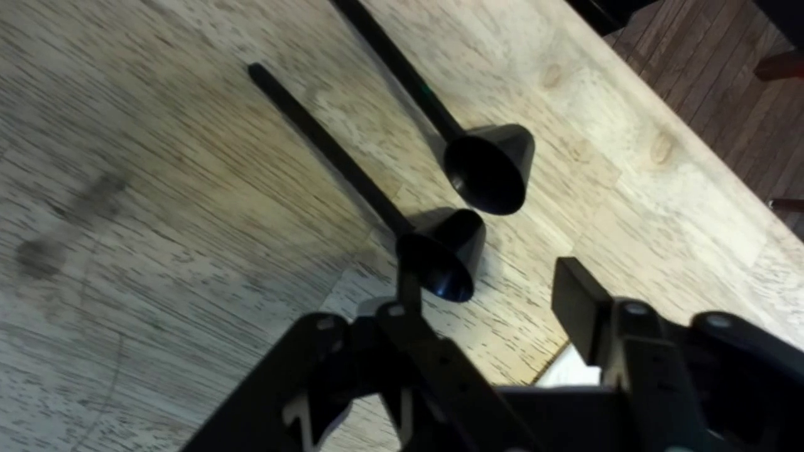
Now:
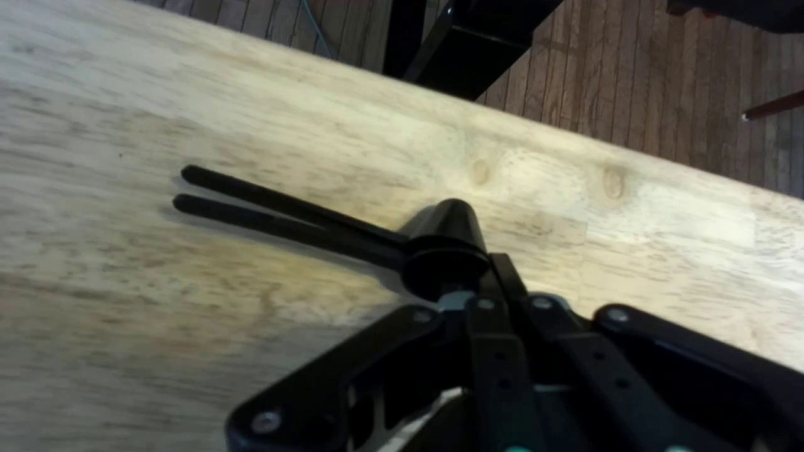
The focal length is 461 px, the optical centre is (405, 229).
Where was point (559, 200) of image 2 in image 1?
[608, 139]
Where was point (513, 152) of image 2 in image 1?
[589, 73]
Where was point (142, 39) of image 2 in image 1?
out of view
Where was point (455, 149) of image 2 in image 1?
[539, 43]
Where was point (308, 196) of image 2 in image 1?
[389, 17]
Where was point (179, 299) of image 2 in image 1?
[234, 52]
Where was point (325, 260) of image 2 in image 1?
[378, 84]
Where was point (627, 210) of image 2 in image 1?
[661, 178]
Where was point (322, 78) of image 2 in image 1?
out of view
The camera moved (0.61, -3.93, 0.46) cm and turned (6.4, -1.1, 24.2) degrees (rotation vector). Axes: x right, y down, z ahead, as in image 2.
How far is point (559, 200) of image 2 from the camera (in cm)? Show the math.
Match in image 1: (608, 139)
Lens distortion: small
Without the rotation = (608, 139) rotated by (-6.4, 1.1, -24.2) degrees = (570, 114)
Parallax in y = 114 - 200 = -86 px
Pixels from centre = 114 - 229 = -115 px
Depth = (focal length × move down - pixels from centre × move ahead) / parallax = (461 × (-3.93) - (-115) × 0.46) / (-86) = (-1811.73 - (-52.9)) / (-86) = -1758.83 / (-86) = 20.5 cm
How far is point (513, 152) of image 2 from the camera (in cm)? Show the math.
Match in image 1: (589, 73)
Lens distortion: small
Without the rotation = (589, 73) rotated by (-6.4, 1.1, -24.2) degrees = (524, 66)
Parallax in y = 66 - 152 = -86 px
Pixels from centre = 66 - 229 = -163 px
Depth = (focal length × move down - pixels from centre × move ahead) / parallax = (461 × (-3.93) - (-163) × 0.46) / (-86) = (-1811.73 - (-74.98)) / (-86) = -1736.75 / (-86) = 20.2 cm
